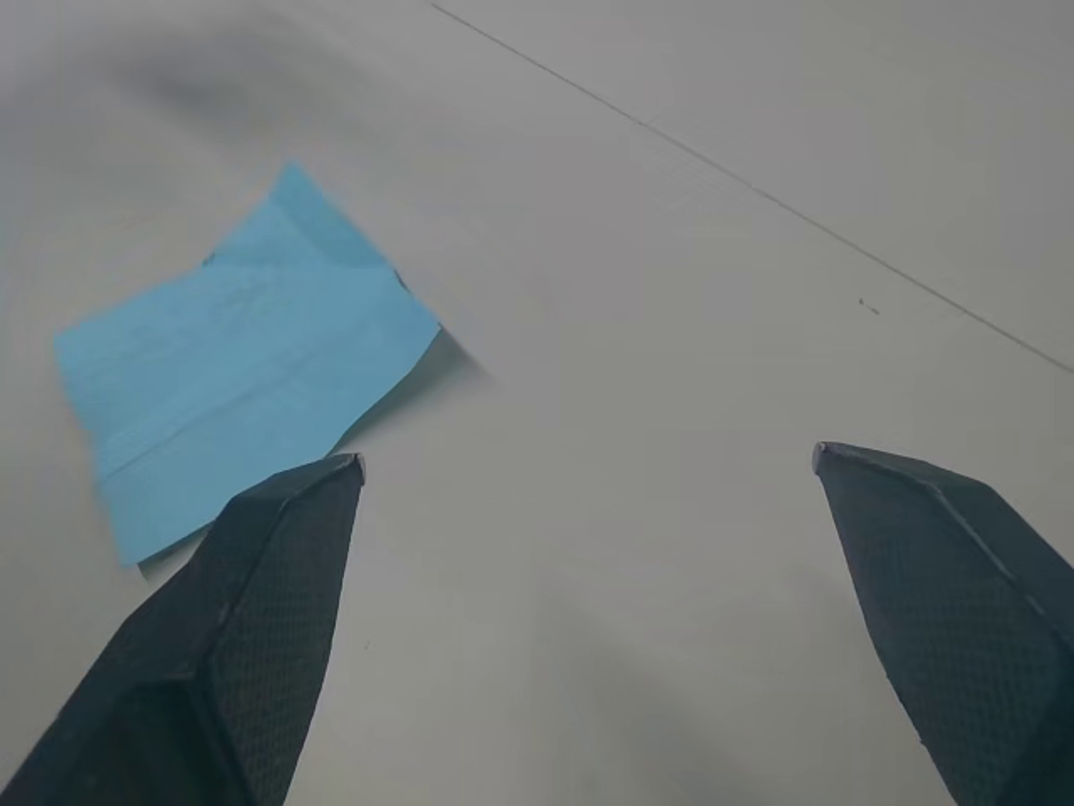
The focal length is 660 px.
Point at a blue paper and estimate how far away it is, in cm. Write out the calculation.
Position in the image: (229, 376)
Endpoints: (95, 465), (381, 256)
Size in the image = sqrt((381 - 95)^2 + (465 - 256)^2) = 354 px
True size: about 12.6 cm
Distance = focal length * true size / size in the image = 660 * 12.6 / 354 = 23.5 cm
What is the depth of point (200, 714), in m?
0.057
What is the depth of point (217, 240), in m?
0.279
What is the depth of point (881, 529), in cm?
8.5
